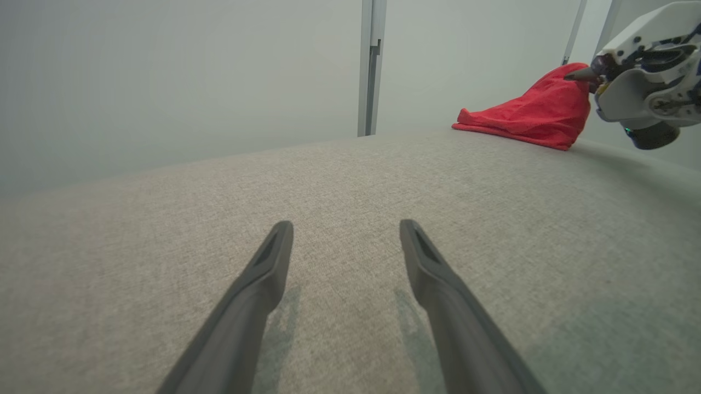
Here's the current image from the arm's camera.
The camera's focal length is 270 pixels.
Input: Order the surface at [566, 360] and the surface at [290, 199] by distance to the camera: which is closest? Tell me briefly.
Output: Going with the surface at [566, 360].
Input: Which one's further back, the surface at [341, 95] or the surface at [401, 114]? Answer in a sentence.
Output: The surface at [401, 114] is the farther one.
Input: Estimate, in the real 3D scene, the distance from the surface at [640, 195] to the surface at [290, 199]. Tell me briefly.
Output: Roughly 28.7 centimetres in a straight line.
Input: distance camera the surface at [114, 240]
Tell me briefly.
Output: Close to 14.2 centimetres.
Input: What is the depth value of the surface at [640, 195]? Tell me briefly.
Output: About 21.4 centimetres.
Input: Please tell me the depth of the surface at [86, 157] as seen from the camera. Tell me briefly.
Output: About 45.1 centimetres.
